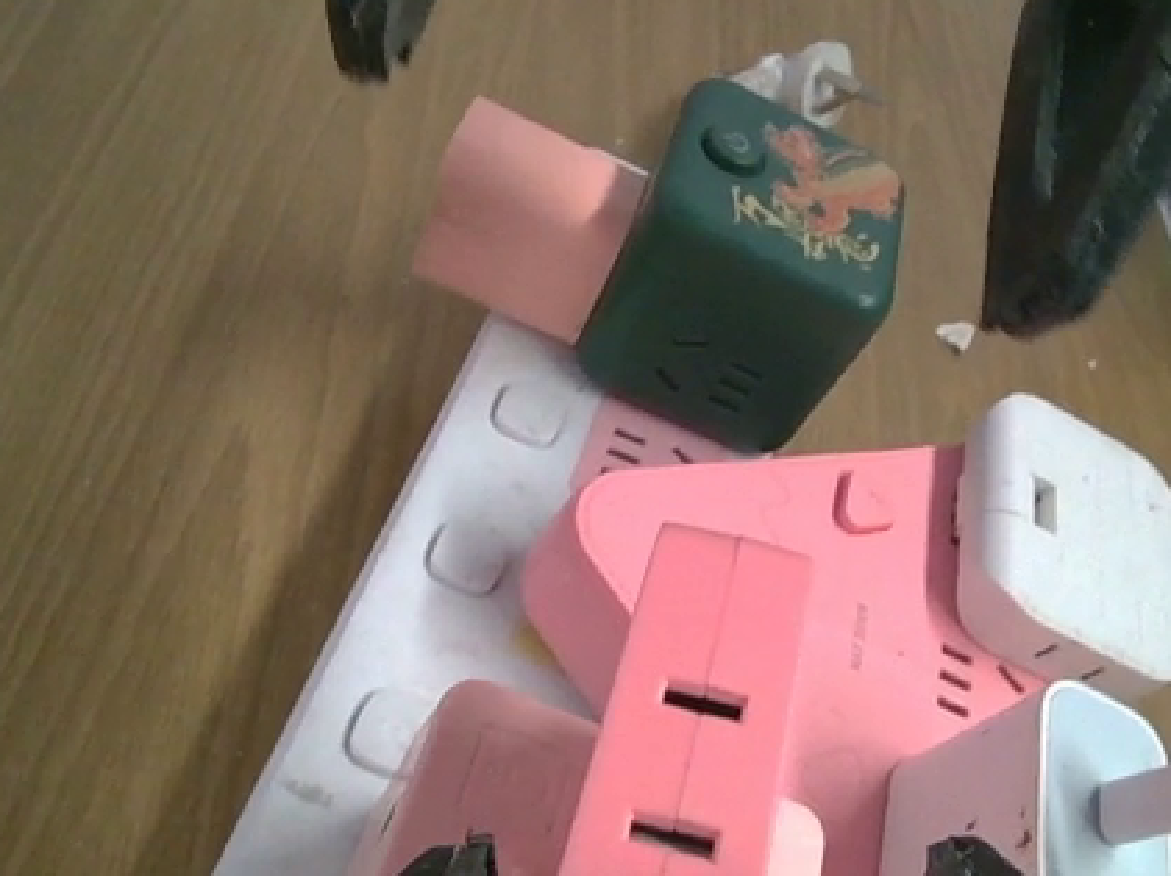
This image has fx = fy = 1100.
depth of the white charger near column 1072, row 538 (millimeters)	238
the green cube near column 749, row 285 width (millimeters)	55
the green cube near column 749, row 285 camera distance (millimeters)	225
